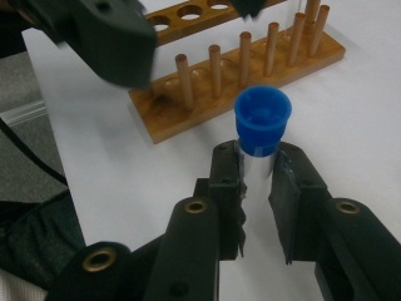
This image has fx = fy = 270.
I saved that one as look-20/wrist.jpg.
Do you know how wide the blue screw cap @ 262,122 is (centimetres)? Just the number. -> 1.2
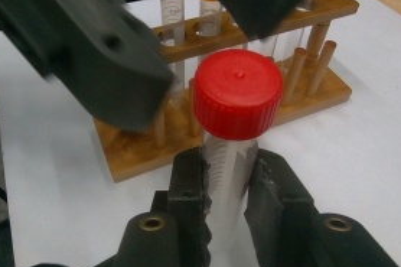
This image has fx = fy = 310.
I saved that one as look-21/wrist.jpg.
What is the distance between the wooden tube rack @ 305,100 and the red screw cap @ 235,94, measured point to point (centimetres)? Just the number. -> 25.9
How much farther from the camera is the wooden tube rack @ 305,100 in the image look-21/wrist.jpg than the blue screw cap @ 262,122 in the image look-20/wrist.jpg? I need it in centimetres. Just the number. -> 22.4
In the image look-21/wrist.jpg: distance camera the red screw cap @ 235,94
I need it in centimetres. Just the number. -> 5.5
